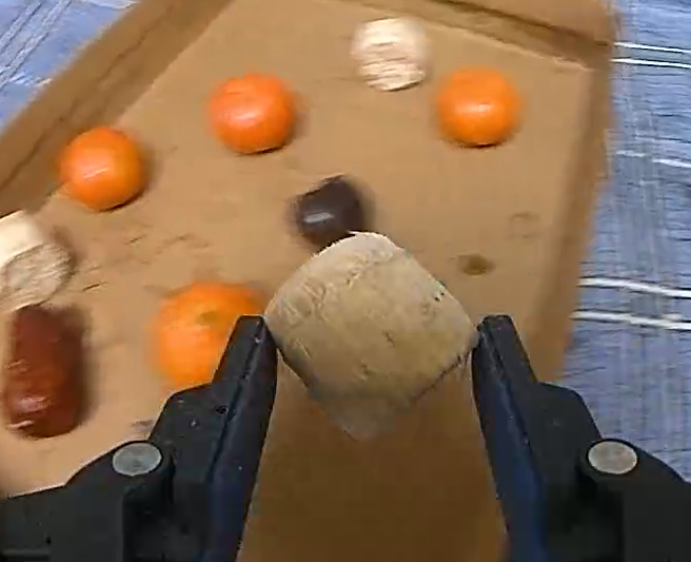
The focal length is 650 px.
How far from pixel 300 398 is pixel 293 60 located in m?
0.17

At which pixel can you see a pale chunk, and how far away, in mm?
[369,341], 107 mm

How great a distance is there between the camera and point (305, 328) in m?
0.11

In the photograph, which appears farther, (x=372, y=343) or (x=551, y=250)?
(x=551, y=250)

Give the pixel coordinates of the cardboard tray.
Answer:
(579, 109)

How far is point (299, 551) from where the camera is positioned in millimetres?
175

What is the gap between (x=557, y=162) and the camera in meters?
0.26

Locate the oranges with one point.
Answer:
[253, 114]

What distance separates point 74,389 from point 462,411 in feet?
0.40

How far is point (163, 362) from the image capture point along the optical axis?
18.4cm

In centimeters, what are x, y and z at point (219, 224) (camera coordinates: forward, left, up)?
(23.7, 4.7, 2.0)

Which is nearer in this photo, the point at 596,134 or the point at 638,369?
the point at 638,369

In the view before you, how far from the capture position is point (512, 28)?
293 millimetres

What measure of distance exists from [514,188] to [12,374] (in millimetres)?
194

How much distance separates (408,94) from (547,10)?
0.266 feet

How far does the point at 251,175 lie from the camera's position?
250mm

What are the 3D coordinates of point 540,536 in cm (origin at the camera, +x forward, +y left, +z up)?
(7.1, -2.3, -3.1)

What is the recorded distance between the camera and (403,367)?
10.7 cm

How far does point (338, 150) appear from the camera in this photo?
0.26 metres

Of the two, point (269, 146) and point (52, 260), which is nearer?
point (52, 260)
